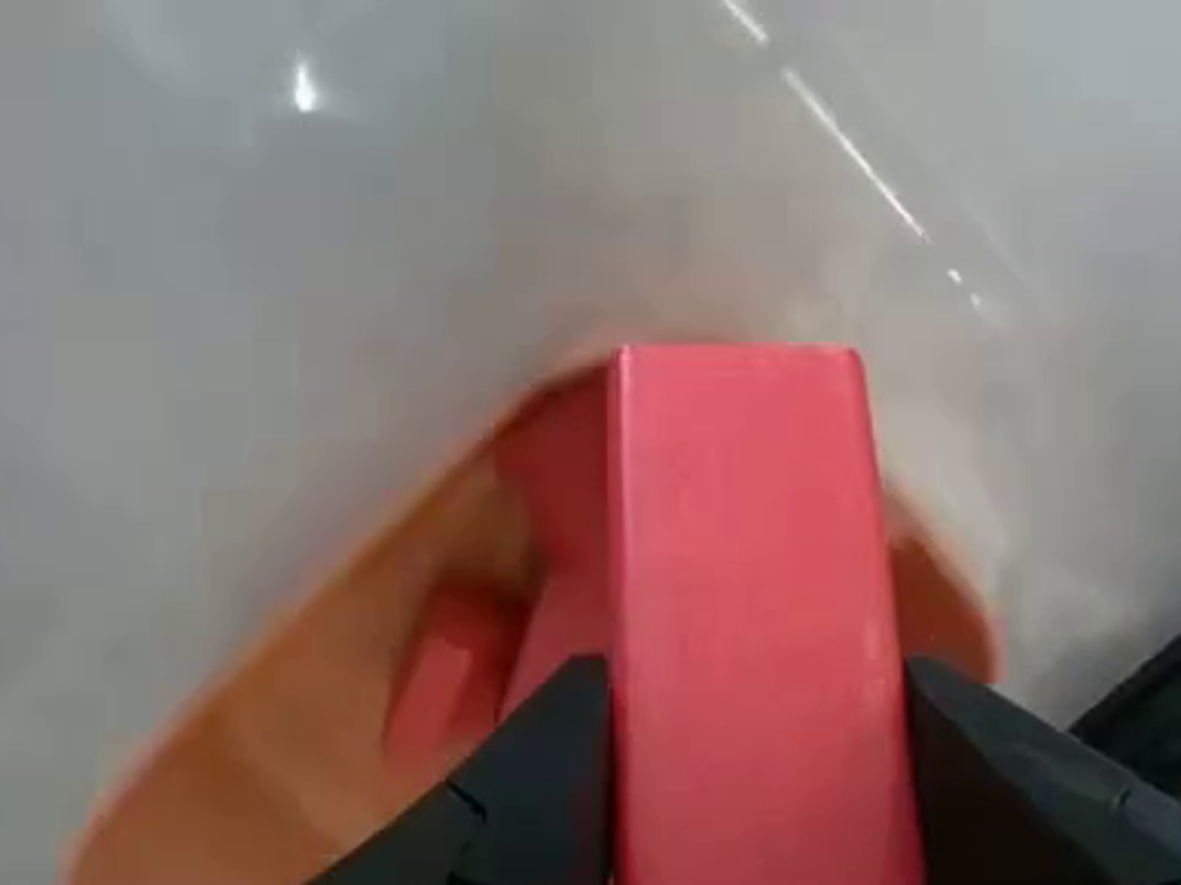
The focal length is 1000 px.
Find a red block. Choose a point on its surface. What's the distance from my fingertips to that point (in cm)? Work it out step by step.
Where the fingertips would meet: at (780, 709), depth ≈ 10.9 cm
Red block: at (767, 825), depth ≈ 9.5 cm
Forward = object depth − fingertip depth = 9.5 − 10.9 = -1.4 cm
Right of the fingertips ≈ -0.3 cm
Down from the fingertips ≈ 0.9 cm
Total distance = √(forward² + right² + down²) = √((-1.4)² + (-0.3)² + 0.9²) = 1.7 cm
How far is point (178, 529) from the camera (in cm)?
21.8
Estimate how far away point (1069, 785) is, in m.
0.08
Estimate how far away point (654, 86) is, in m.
0.19
